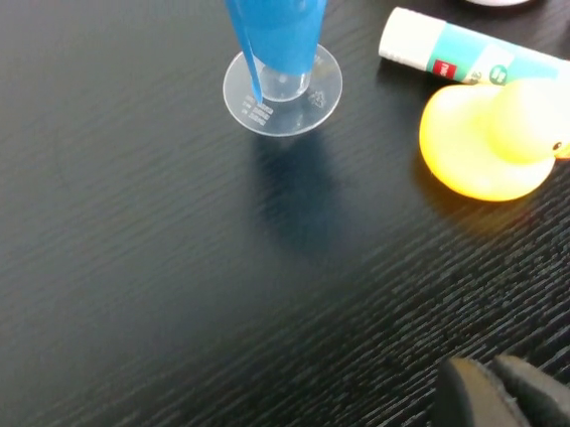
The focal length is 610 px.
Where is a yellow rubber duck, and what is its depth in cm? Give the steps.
Position in the image: (492, 140)
Endpoints: (494, 86), (494, 200)
Apparent size = 200 - 86 = 114 px
True size ≈ 4.2 cm
Distance from the camera = focal length × true size / apparent size = 610 × 4.2 / 114 = 22.5 cm
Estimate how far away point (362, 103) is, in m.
0.264
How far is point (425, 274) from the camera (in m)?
0.228
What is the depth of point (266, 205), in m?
0.247
